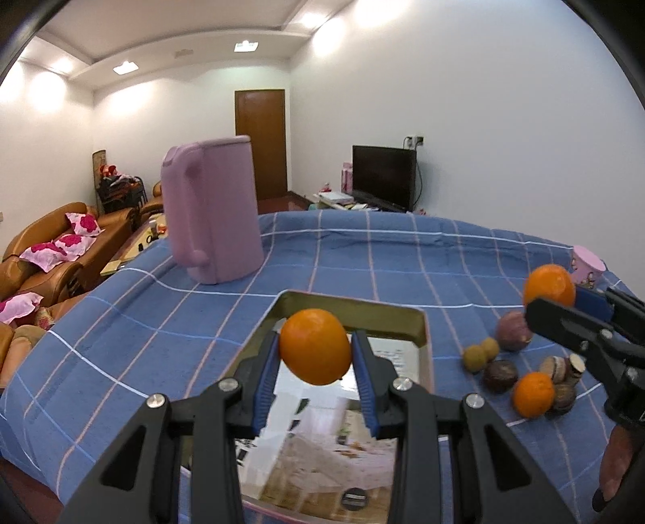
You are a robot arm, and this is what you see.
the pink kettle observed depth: 28.7 cm.
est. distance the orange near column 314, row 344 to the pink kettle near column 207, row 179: 28.0 cm.
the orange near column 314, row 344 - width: 3.2 cm.
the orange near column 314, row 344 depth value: 10.6 cm.
